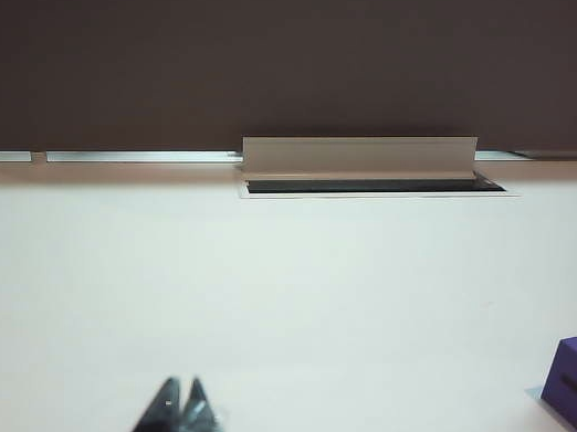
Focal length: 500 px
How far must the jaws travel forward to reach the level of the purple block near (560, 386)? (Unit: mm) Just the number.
169
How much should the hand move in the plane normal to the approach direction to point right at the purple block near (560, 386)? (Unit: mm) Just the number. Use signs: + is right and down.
+226, +193
